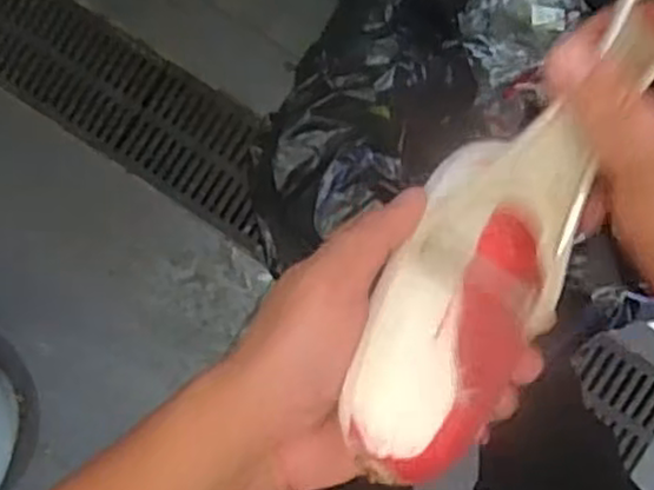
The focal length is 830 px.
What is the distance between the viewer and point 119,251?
1.419 meters

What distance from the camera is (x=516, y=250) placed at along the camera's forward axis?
1.132 ft

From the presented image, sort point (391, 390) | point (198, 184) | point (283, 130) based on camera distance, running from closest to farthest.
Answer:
point (391, 390) < point (283, 130) < point (198, 184)

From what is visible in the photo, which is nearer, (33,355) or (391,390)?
(391,390)

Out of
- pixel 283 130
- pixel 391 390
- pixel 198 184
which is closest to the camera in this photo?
pixel 391 390

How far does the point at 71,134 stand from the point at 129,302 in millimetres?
311

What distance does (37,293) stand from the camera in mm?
1438

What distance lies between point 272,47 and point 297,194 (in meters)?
0.680

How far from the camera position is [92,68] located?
56.90 inches

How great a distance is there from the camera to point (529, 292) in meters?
0.338

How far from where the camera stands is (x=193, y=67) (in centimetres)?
143.7

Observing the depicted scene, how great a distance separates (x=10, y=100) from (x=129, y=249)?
355 mm

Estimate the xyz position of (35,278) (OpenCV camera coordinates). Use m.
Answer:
(-0.503, 0.057, 1.443)

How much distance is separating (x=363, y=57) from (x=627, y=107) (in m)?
0.553

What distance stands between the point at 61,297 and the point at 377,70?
833 mm

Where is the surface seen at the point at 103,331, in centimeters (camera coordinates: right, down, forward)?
(-37.8, 14.4, 141.6)

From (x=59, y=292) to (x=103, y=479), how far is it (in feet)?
3.762

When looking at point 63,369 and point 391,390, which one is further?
point 63,369

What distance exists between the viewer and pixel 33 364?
57.21 inches

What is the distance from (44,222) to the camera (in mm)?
1447

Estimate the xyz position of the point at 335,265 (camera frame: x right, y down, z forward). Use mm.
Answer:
(3, 8, 356)

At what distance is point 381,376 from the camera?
330 mm
